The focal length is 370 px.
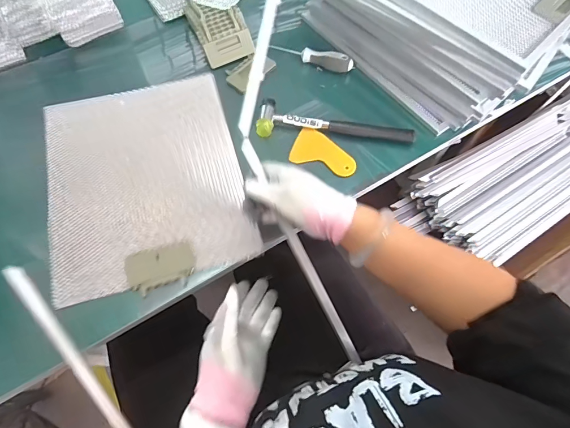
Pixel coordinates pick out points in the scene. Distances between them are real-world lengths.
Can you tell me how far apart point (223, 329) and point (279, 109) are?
0.469 metres

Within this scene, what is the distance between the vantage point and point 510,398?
0.263 metres

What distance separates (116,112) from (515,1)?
61.2 cm

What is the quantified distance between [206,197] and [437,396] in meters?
0.381

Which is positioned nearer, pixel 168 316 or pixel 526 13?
pixel 526 13

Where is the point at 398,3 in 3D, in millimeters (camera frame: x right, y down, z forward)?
(159, -297, 527)

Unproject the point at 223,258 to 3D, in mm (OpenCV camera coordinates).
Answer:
(-84, 60, 496)

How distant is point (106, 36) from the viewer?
2.216 ft

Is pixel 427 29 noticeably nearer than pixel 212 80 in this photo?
Yes

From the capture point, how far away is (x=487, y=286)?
396mm

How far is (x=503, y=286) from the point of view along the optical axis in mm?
398

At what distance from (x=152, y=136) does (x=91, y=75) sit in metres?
0.250

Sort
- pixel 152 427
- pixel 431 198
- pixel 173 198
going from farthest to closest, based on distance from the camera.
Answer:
pixel 431 198 > pixel 152 427 > pixel 173 198

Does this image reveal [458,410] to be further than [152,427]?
No

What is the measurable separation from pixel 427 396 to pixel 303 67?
1.823 feet

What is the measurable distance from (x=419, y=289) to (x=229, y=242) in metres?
0.247

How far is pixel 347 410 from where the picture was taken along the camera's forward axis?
0.953 ft

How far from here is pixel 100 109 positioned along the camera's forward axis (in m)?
0.584

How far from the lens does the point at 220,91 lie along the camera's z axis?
60.7 centimetres

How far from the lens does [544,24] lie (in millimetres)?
489

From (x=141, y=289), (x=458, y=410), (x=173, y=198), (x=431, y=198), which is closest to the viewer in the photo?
(x=458, y=410)

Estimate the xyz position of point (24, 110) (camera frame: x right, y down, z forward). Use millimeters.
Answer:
(-461, -184, 637)

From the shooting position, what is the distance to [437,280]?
0.410 m
